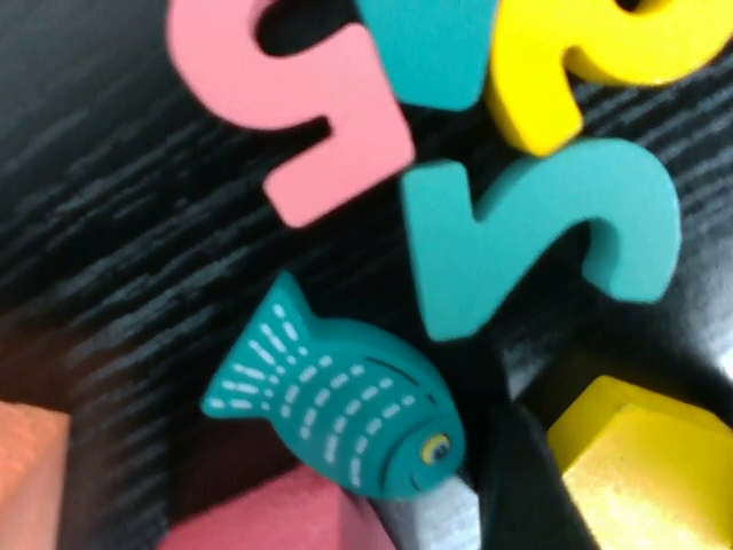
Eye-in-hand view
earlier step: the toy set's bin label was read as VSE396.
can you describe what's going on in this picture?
a toy fish with white dashed markings lies on a dark wood-grain surface, near some chunky number-shaped pieces. parts of a few other colourful objects show along the bottom and left edges.
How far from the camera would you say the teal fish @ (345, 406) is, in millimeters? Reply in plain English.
The teal fish @ (345, 406) lies at roughly 104mm from the camera.
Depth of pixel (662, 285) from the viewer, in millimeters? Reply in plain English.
The estimated depth of pixel (662, 285) from the camera is 104mm.
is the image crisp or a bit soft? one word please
soft
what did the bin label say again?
it said VSE396
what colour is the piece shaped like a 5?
it's pink.
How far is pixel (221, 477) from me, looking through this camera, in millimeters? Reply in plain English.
As far as I can tell, pixel (221, 477) is 118mm from the camera.
